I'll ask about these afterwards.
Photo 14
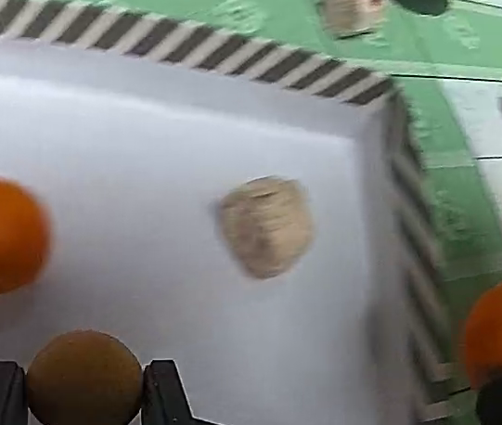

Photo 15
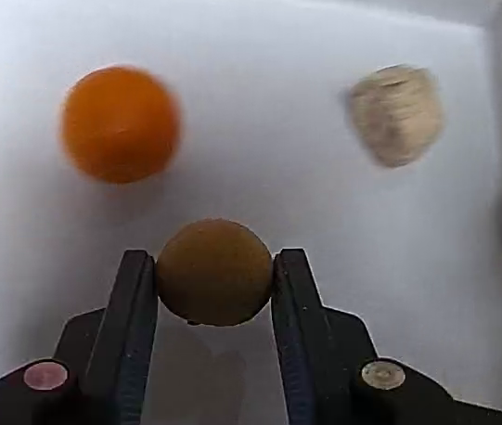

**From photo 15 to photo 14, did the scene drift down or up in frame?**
Down

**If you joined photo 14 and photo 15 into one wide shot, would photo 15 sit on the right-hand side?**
No

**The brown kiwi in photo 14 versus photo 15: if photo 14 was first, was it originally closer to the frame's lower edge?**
Yes

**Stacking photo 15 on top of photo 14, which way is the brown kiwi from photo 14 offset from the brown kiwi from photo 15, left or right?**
Left

